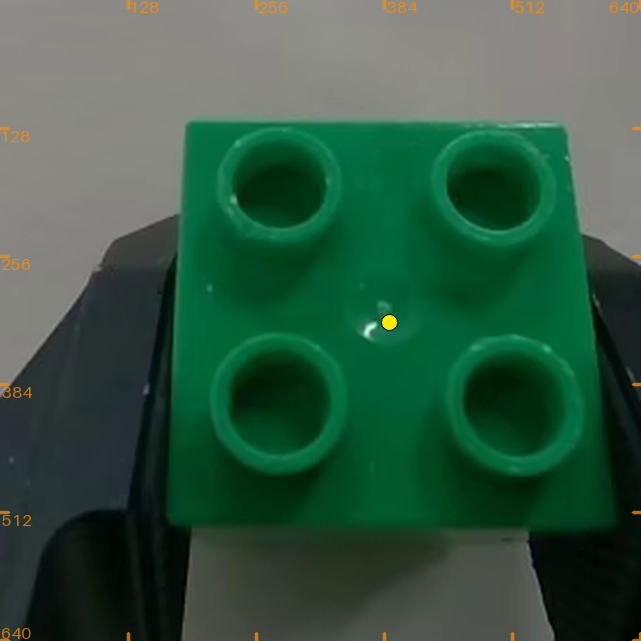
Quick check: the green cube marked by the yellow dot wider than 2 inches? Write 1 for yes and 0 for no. 0
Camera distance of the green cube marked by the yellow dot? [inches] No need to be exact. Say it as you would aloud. Three inches.
